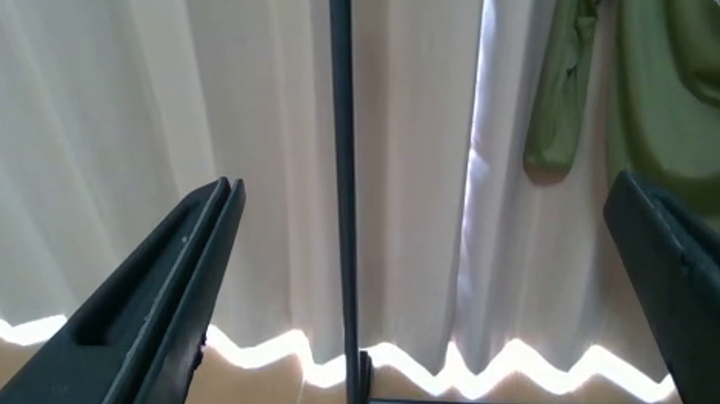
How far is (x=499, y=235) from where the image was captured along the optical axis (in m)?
0.819

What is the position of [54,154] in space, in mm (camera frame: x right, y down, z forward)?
(-509, -79, 862)

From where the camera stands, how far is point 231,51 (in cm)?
72.5

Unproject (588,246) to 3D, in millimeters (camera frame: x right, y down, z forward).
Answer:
(396, 77, 844)

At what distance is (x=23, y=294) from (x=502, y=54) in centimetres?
105.8

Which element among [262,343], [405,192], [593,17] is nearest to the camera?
[593,17]

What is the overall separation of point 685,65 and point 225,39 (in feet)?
1.909

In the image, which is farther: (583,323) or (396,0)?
(583,323)

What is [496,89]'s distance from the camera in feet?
2.319

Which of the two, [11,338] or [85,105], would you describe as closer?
[85,105]

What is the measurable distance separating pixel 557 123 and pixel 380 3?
0.306m

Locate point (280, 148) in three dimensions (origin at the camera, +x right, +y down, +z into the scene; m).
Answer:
(-0.123, -0.084, 0.798)

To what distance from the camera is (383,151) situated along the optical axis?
0.783 metres

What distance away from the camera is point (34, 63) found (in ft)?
2.554

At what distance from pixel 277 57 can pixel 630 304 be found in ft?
2.434

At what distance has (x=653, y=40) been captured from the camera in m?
0.562

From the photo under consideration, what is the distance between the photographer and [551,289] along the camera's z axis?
0.890m

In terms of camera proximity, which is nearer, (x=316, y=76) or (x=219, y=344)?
(x=316, y=76)

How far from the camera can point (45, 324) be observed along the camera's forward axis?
3.658 ft

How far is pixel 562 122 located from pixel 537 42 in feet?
0.413

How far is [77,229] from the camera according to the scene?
0.948m

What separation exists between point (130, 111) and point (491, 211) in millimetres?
589

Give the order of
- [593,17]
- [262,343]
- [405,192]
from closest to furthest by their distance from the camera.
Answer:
1. [593,17]
2. [405,192]
3. [262,343]
